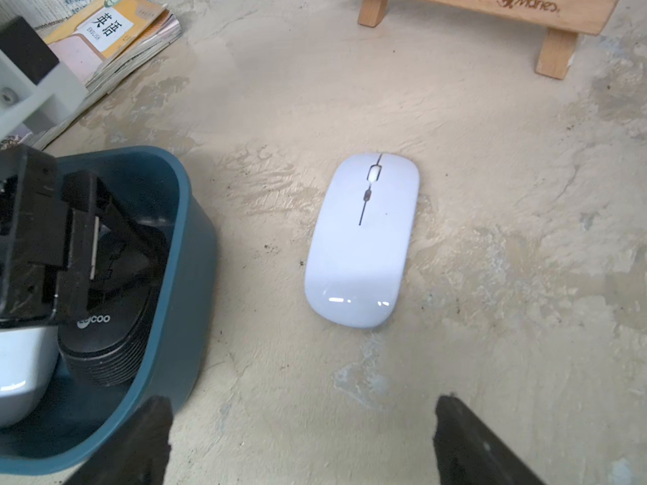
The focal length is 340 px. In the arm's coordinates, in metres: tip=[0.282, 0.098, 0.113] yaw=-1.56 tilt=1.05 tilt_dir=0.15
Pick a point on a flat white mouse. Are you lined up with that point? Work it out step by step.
Flat white mouse: at (362, 240)
Going straight down, the gripper lands at: (351, 438)
Offset right in the picture ~ 0.017 m
Offset up in the picture ~ 0.092 m
Picture right, in the arm's axes = (cos(yaw), sin(yaw)) = (cos(-1.56), sin(-1.56)) = (0.011, -1.000)
Picture up, in the arm's axes = (-sin(yaw), cos(yaw)) = (1.000, 0.011)
Move = offset right * picture right + offset up * picture up = 0.017 * (0.011, -1.000) + 0.092 * (1.000, 0.011) = (0.092, -0.016) m
Goal = tip + move = (0.282, 0.098) + (0.092, -0.016) = (0.374, 0.082) m
Distance to move = sqrt(0.092**2 + (-0.016)**2) = 0.093 m
Lined up (within 0.02 m)? 0.093 >= 0.02, so no
